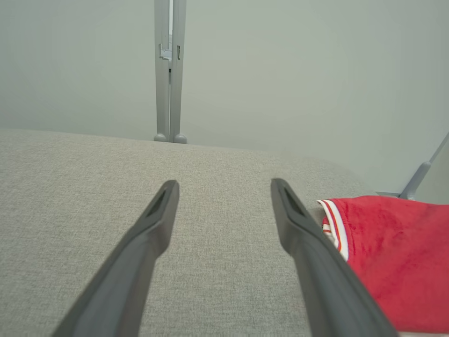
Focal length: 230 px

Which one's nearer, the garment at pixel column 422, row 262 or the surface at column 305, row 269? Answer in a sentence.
That's the surface at column 305, row 269.
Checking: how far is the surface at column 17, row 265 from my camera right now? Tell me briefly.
Maybe 0.186 m.
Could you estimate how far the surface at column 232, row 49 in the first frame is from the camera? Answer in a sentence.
It's about 0.635 m away.
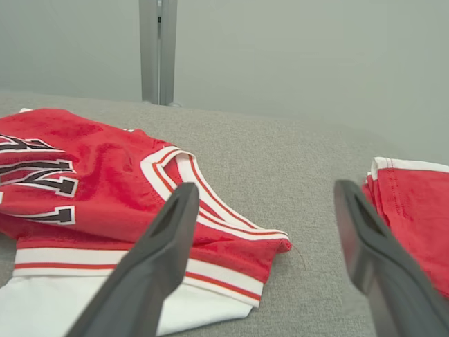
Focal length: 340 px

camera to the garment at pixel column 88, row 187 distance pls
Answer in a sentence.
It's roughly 0.256 m from the lens.
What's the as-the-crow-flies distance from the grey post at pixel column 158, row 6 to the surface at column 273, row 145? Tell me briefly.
About 0.472 m apart.
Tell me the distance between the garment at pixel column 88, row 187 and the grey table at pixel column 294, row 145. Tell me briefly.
Around 0.262 m.
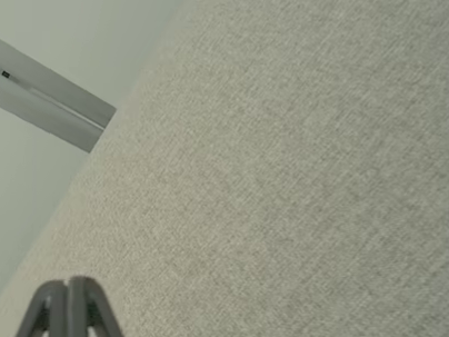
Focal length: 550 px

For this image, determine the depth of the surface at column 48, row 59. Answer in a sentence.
The camera is 0.703 m from the surface at column 48, row 59.
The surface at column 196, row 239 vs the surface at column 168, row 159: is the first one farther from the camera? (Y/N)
N
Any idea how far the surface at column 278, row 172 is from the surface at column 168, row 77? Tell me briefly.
Straight line: 0.158 m.
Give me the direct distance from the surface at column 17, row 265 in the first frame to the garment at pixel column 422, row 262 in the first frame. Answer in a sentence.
I get 0.362 m.
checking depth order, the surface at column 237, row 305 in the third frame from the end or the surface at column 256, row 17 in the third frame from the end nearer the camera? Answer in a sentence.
The surface at column 237, row 305 in the third frame from the end is nearer the lens.
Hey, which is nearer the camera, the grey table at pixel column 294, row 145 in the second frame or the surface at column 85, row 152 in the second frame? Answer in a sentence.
The surface at column 85, row 152 in the second frame is nearer.
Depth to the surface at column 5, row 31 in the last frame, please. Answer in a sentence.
It's about 0.669 m away.
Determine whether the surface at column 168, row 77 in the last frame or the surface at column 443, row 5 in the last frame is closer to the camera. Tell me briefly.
the surface at column 443, row 5 in the last frame
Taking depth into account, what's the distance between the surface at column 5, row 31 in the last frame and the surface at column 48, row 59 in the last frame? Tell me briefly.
Straight line: 0.065 m.
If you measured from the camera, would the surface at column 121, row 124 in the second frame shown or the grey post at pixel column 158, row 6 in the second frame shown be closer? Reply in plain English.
Closer: the surface at column 121, row 124 in the second frame shown
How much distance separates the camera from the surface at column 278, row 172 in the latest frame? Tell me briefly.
About 0.244 m from the camera.
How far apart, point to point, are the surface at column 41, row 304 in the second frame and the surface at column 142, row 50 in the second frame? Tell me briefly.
Just about 0.652 m.
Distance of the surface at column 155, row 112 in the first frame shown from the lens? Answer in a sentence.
The depth is 0.705 m.
